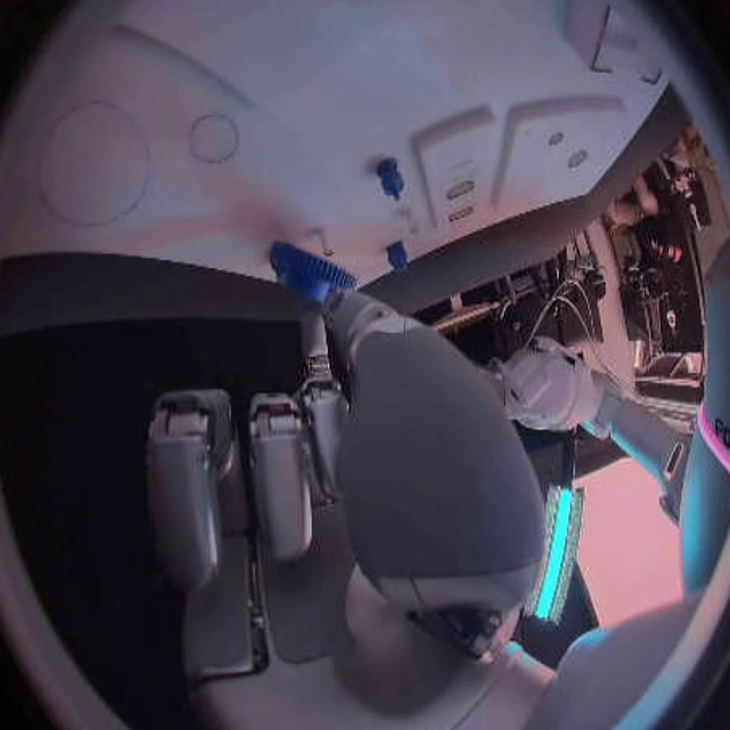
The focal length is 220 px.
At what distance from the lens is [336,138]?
9.2 centimetres

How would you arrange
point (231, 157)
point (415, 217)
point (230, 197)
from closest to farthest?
point (231, 157)
point (230, 197)
point (415, 217)

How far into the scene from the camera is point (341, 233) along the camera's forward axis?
0.590 feet

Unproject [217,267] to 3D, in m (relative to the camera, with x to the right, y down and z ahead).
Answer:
(-0.122, -0.065, 0.149)

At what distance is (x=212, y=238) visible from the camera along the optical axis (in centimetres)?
11.9

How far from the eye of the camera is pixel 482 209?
0.603ft

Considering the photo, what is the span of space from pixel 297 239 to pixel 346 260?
74 mm

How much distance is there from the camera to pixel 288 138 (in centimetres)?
8.3

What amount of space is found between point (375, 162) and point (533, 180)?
0.511 ft

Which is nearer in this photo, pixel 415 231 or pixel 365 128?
pixel 365 128

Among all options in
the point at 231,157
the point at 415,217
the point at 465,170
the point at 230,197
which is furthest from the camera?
the point at 415,217

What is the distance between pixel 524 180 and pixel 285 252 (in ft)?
0.707

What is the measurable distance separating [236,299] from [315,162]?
0.175m

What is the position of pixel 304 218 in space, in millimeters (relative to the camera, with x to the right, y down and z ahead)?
(-45, -87, 145)

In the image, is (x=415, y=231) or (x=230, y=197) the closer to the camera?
(x=230, y=197)

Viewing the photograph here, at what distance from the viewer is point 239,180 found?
9.2 cm

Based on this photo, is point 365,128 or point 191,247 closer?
point 365,128

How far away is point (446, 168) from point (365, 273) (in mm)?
166

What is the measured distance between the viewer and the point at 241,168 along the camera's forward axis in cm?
8.6

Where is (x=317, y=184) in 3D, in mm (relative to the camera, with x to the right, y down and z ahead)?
(-31, -93, 120)

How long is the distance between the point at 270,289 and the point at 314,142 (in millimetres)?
169

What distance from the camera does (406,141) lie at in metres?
0.105

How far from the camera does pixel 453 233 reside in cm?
22.6
